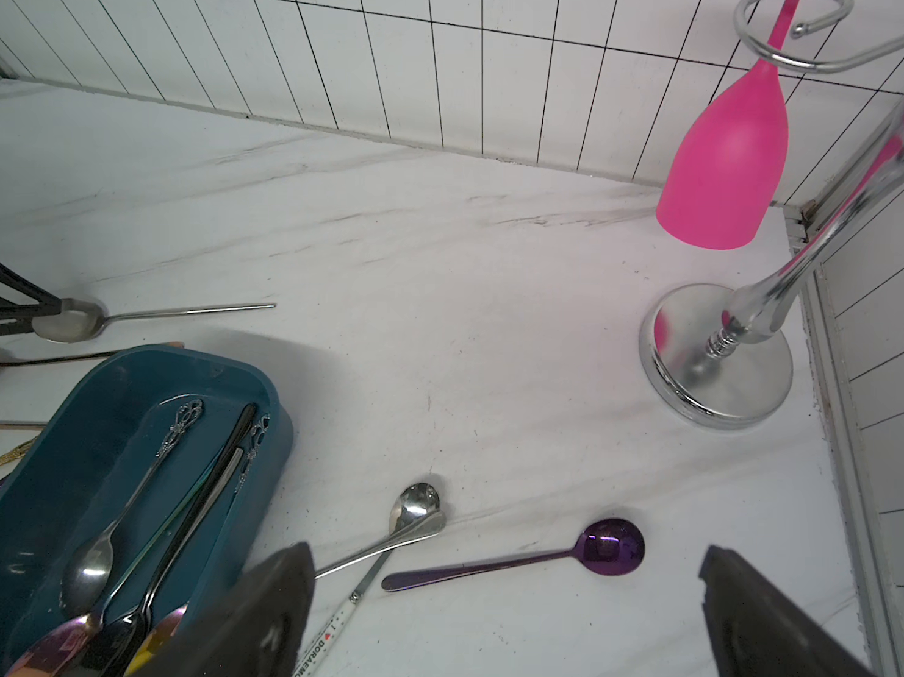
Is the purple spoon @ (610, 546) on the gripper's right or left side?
Right
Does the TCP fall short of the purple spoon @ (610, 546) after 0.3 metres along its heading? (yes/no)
No
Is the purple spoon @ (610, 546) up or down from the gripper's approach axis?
Down
